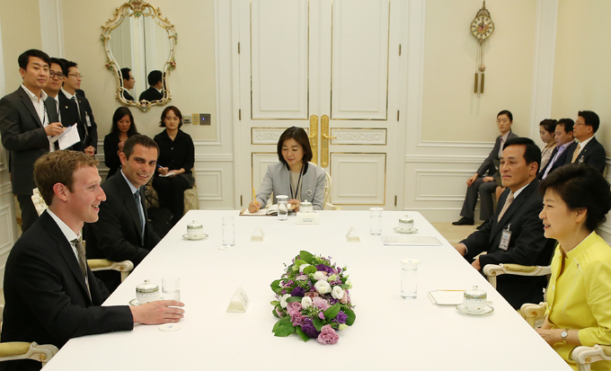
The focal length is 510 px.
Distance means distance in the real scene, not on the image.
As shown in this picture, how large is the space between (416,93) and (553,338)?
4.47m

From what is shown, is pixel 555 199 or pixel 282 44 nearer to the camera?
pixel 555 199

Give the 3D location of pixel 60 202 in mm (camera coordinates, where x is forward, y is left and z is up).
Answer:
(1868, 891, -62)

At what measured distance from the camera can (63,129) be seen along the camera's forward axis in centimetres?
417

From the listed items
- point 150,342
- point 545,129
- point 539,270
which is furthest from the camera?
point 545,129

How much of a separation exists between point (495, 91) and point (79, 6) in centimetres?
483

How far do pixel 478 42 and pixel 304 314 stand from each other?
5.22 m

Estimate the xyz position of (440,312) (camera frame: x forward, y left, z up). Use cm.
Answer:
(178, -47, -44)

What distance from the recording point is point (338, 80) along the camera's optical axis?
5.95 meters

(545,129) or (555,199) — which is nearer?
(555,199)

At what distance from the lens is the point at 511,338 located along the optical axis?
158 cm

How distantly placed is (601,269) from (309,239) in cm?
142

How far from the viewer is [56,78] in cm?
476

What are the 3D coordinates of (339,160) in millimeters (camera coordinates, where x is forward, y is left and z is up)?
(6098, -401, 299)

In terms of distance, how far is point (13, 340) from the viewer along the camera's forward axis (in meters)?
1.79

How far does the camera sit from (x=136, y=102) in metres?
5.88

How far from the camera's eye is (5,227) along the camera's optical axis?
4.36m

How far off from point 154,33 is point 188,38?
15.2 inches

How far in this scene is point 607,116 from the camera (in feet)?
15.8

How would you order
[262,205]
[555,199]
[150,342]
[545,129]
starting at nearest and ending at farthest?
[150,342]
[555,199]
[262,205]
[545,129]

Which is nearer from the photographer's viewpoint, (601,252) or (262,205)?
(601,252)

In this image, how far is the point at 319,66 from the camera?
233 inches

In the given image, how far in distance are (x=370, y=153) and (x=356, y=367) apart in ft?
15.7
